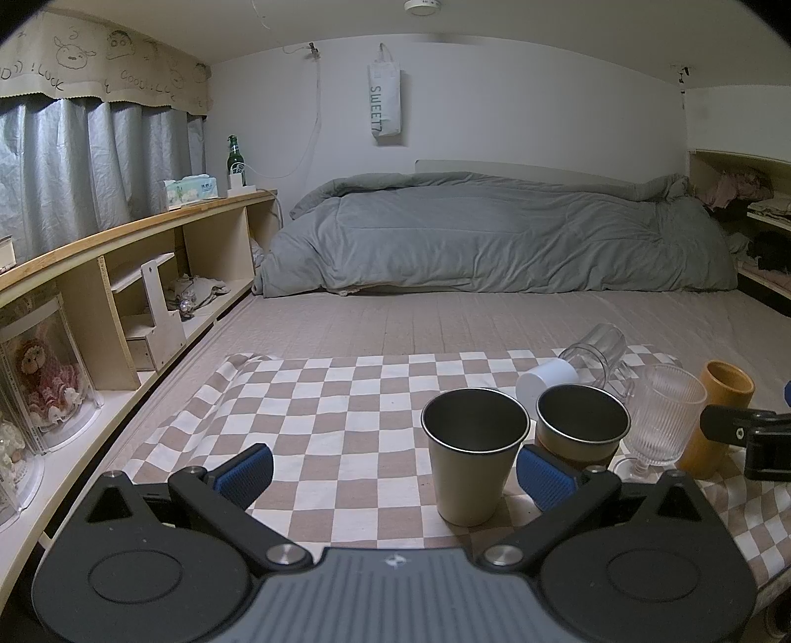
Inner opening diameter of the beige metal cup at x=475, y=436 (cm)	8
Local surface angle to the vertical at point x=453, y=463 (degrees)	9
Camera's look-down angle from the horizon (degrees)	23
